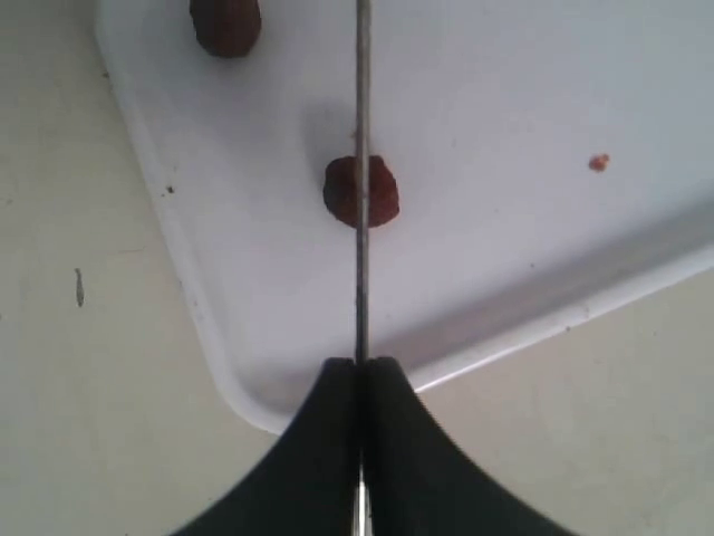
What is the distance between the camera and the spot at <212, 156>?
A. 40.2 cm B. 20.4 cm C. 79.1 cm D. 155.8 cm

B

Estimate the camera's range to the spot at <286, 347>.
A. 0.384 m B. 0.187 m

B

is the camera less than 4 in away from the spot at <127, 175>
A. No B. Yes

A

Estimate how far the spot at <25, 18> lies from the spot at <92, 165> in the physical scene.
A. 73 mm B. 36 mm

A

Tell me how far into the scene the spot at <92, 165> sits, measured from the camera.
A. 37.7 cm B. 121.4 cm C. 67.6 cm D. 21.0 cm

D

